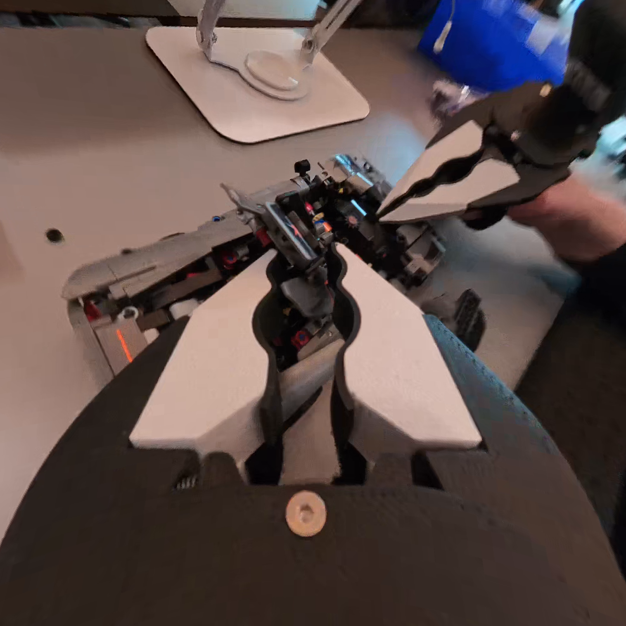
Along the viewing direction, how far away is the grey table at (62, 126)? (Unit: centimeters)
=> roughly 23.5 cm
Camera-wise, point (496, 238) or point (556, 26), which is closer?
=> point (496, 238)
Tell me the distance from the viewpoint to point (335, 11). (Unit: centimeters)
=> roughly 34.1 cm
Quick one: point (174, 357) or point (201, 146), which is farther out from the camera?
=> point (201, 146)
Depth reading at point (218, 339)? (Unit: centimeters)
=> roughly 8.7 cm
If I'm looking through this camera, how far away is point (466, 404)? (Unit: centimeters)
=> roughly 7.2 cm
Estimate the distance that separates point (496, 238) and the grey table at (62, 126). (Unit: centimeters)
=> roughly 44.4 cm
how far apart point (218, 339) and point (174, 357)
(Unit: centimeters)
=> roughly 1.1 cm
